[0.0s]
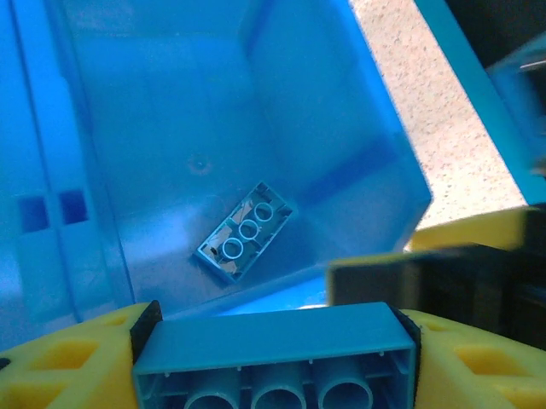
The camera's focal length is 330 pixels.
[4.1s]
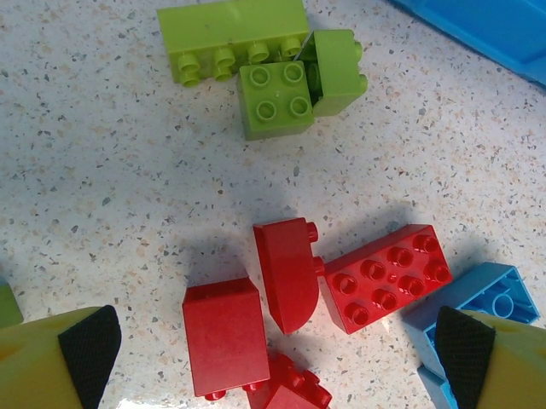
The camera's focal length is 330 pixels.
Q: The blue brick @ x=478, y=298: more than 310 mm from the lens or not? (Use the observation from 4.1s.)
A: No
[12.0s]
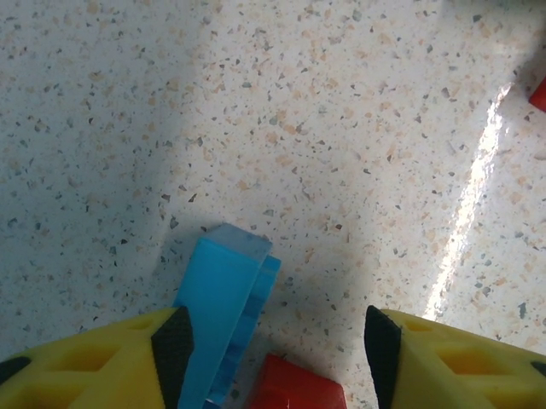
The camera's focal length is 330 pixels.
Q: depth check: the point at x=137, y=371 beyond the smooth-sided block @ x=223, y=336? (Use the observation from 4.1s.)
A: Yes
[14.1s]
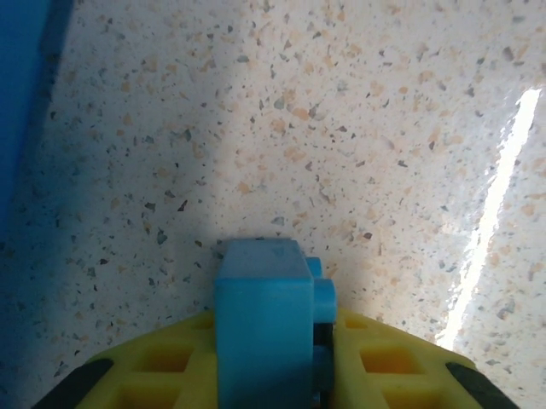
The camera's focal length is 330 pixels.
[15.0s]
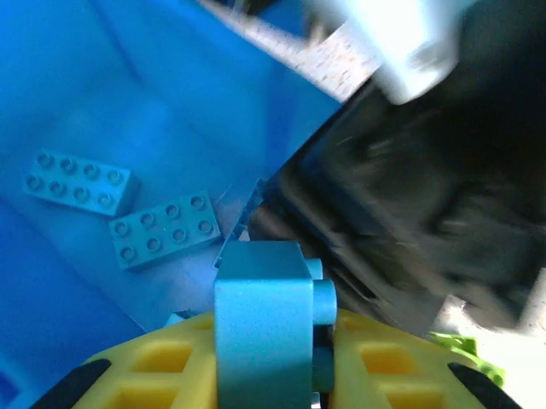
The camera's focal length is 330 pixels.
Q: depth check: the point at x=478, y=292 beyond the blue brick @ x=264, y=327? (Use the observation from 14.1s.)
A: Yes
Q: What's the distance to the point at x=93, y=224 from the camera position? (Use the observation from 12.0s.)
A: ~127 mm
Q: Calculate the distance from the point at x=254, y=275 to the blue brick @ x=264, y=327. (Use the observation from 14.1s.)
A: ~10 mm
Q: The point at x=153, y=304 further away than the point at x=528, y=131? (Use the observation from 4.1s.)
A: No
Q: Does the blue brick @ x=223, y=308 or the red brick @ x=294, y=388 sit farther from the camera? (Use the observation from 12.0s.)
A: The red brick
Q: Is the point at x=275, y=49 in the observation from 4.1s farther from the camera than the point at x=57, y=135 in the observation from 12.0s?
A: Yes
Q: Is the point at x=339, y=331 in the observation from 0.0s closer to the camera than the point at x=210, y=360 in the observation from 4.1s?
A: Yes
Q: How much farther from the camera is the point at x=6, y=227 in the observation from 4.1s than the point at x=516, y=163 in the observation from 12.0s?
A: 35 mm
